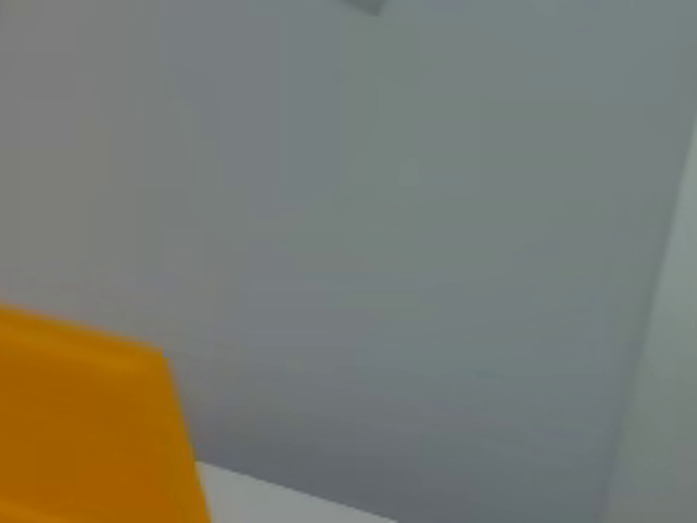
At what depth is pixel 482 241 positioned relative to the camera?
90.5 cm

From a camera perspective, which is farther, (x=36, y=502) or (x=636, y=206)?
(x=636, y=206)

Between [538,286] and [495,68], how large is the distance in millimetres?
125

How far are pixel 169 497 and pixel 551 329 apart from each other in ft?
1.411

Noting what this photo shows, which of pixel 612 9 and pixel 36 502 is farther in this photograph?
pixel 612 9

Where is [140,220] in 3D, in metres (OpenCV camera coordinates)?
(-0.117, -0.024, 0.921)

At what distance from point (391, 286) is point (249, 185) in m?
0.098

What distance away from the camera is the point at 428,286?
2.987 feet

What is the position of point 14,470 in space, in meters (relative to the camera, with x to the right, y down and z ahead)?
(-0.105, 0.066, 0.524)

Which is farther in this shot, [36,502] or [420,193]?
[420,193]

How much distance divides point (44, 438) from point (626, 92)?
467 millimetres

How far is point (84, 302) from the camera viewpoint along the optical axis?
0.930 meters

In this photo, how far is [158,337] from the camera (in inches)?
36.54

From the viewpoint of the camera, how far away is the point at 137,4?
2.970 ft

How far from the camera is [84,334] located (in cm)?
53.0

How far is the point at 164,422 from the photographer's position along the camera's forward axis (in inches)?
20.29

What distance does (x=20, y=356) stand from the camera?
52.5 cm

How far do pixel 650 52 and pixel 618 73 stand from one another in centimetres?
2.1

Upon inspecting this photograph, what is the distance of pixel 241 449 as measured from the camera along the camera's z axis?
0.932 m

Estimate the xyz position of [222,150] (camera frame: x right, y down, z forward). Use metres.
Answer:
(-0.070, -0.062, 0.912)

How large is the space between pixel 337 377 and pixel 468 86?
18.0 centimetres
